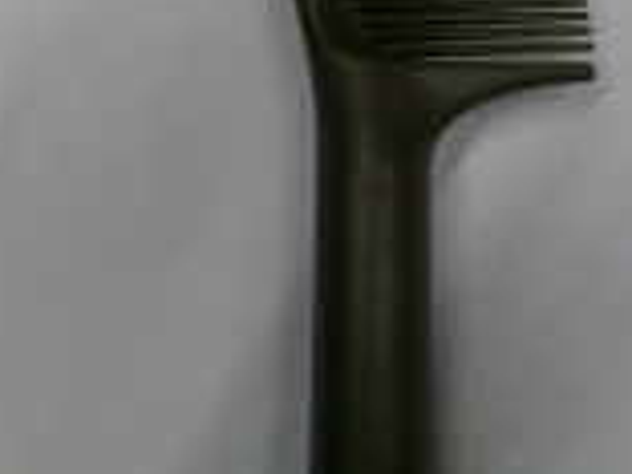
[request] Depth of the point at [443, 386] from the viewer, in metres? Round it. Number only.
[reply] 0.15
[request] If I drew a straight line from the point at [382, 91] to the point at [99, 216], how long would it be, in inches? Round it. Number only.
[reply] 2
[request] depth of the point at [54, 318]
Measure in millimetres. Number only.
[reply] 159
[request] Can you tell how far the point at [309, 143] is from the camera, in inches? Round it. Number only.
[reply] 6
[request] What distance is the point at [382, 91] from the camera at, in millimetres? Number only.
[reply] 142
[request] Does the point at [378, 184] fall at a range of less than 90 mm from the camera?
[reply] no
